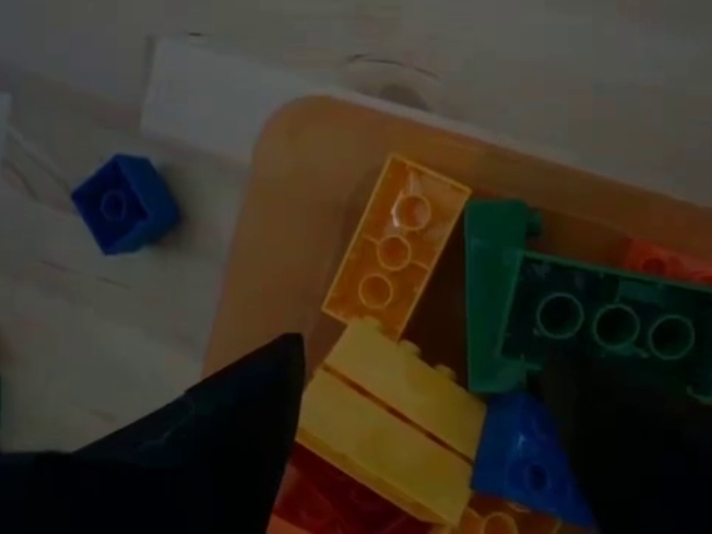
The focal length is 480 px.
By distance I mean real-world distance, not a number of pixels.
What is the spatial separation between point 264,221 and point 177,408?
149 millimetres

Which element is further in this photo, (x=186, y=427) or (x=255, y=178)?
(x=255, y=178)

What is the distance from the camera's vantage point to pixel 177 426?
65 millimetres

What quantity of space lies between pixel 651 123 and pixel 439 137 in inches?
2.94

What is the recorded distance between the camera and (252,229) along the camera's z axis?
8.52 inches

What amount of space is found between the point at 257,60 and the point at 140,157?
2.90 inches

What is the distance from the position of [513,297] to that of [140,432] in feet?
0.331

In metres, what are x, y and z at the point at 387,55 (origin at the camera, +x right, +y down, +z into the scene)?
(0.013, -0.083, 0.189)

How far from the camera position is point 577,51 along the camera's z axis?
167mm

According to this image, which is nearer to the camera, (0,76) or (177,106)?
(177,106)

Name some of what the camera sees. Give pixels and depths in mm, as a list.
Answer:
- orange tray (288, 177): 208 mm

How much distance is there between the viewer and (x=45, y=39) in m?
0.241

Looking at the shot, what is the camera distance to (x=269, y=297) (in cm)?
21.7

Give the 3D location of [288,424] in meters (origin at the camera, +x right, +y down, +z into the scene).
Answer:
(-0.013, 0.031, 0.095)

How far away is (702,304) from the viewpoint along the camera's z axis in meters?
0.133

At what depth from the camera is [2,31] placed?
0.816ft

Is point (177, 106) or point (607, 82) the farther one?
point (177, 106)

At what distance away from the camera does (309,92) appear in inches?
7.92
